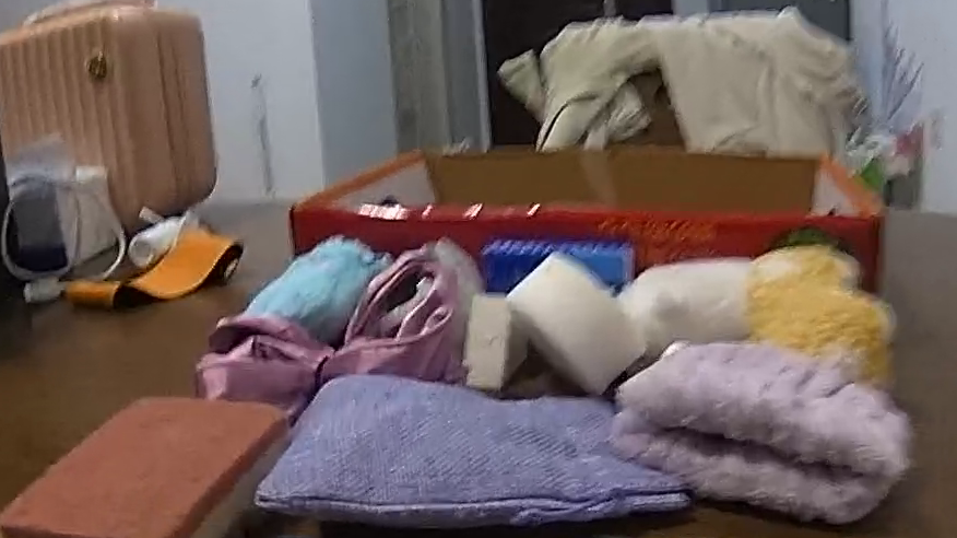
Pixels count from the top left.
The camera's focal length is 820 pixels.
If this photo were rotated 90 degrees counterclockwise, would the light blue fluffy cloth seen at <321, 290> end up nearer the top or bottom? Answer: bottom
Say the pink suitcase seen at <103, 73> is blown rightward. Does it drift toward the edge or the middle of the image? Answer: the middle
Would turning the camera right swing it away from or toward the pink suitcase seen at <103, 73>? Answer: away from
